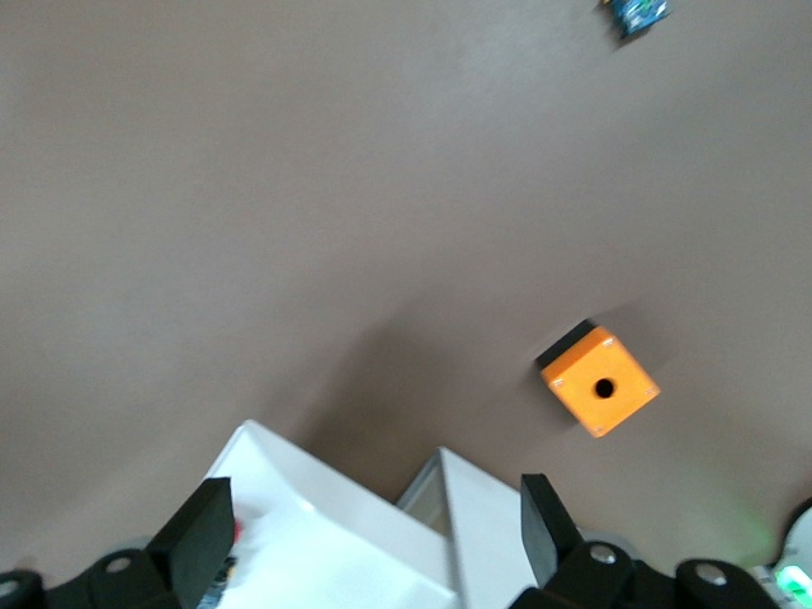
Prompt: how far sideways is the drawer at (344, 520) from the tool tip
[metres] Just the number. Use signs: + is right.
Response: -0.033

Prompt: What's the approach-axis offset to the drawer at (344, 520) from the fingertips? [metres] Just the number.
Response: 0.169

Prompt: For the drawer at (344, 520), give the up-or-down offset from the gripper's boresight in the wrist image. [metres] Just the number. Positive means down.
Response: 0.111

